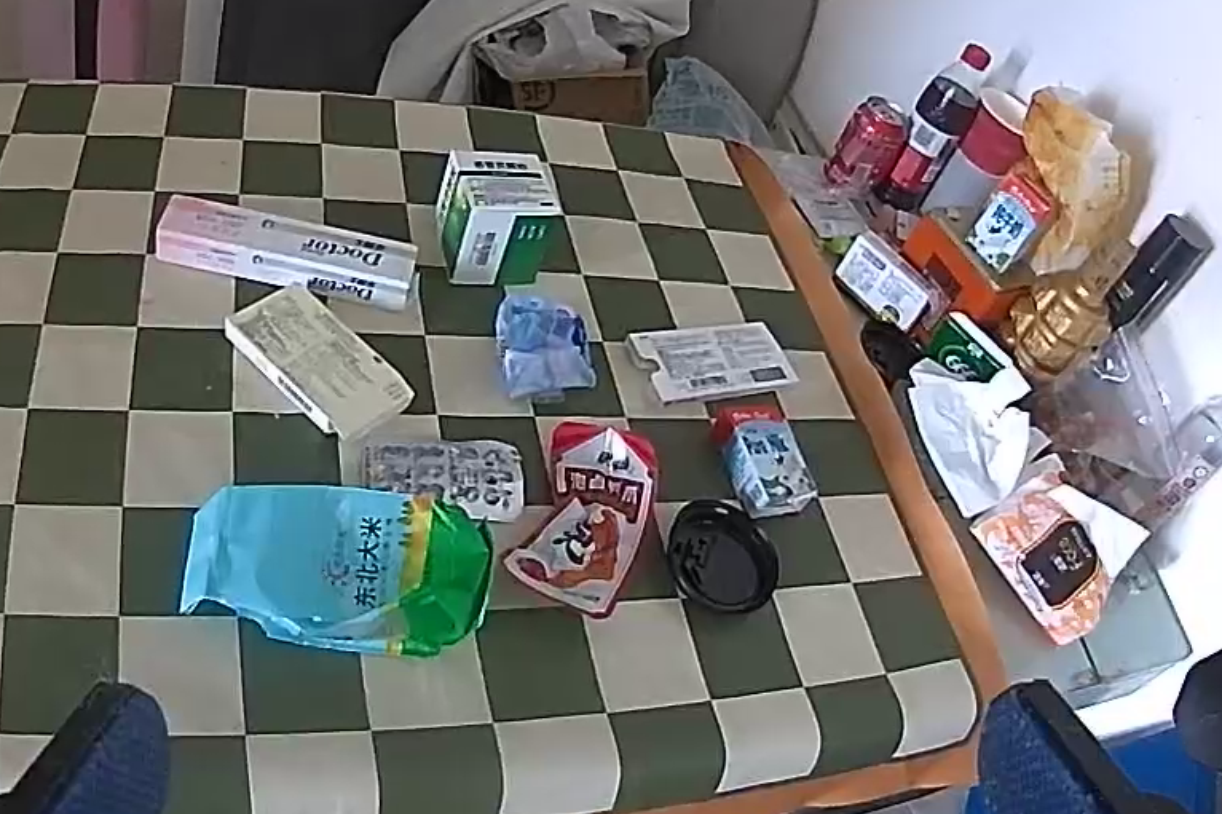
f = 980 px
To hold on to the plastic bag at (337, 569) with a single half-width crop, which side should I cut away, right or left? Return JSON.
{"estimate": "right"}
Scanning sideways across the image, starting from which edge, right or left, would the long white toothpaste box at (204, 237) turn up later? Return JSON.
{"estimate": "right"}
